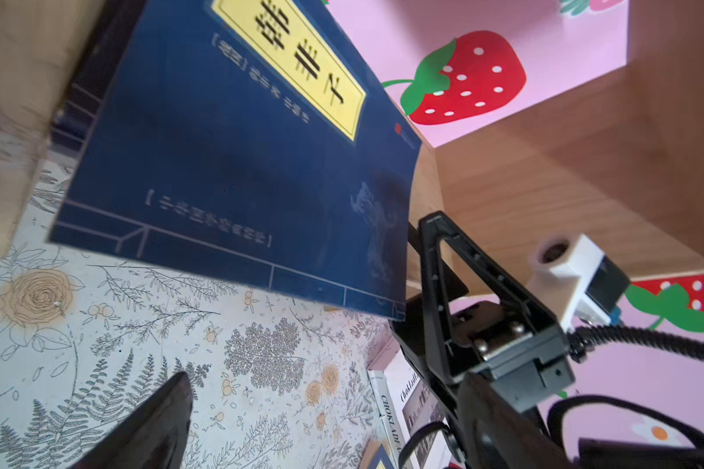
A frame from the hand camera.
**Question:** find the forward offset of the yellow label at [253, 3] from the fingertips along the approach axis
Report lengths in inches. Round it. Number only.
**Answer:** 3

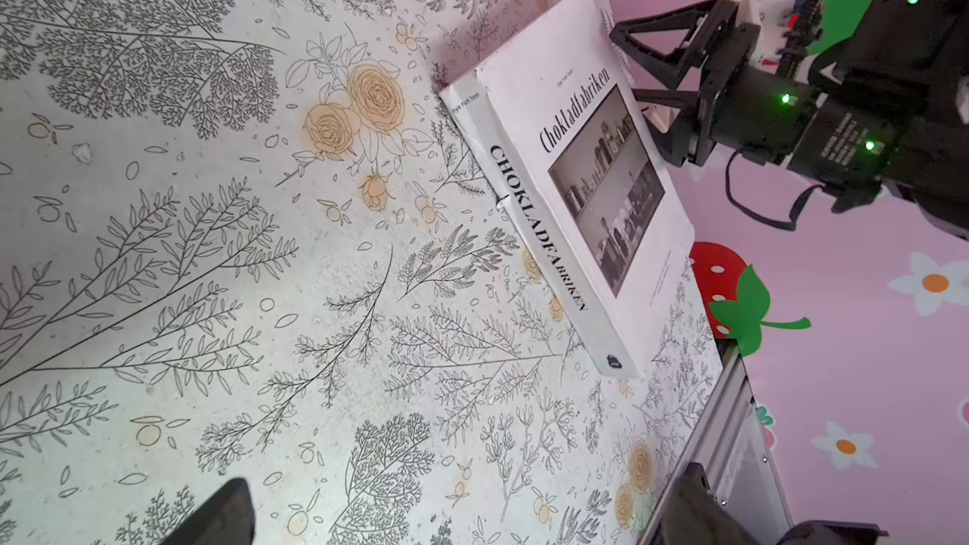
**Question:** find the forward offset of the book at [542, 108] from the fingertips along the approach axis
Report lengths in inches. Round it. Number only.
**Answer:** 10

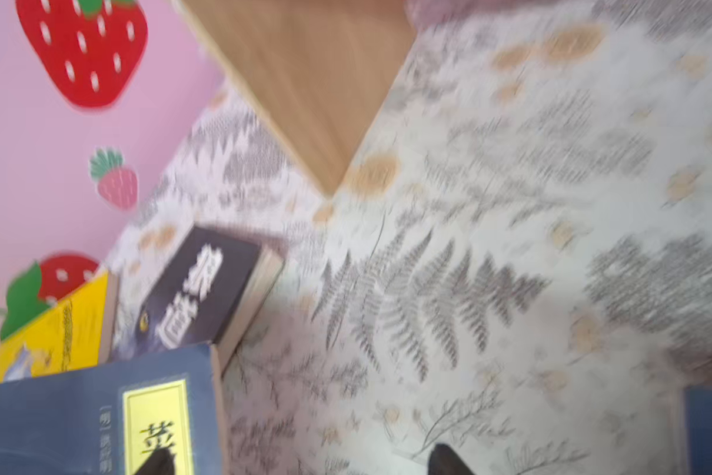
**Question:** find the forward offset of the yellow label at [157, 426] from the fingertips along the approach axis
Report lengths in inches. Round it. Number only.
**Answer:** 3

